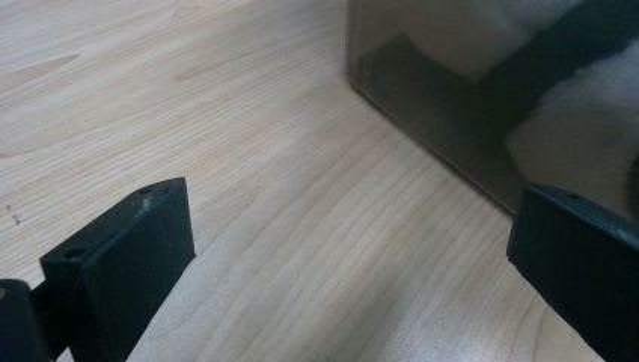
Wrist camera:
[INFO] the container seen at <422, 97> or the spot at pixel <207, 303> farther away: container seen at <422, 97>
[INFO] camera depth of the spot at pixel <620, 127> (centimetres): 10.4
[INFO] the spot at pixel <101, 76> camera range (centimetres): 18.7
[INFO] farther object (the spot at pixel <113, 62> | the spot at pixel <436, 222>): spot at pixel <113, 62>
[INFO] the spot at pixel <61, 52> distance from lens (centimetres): 19.5
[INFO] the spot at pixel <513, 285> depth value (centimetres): 13.9
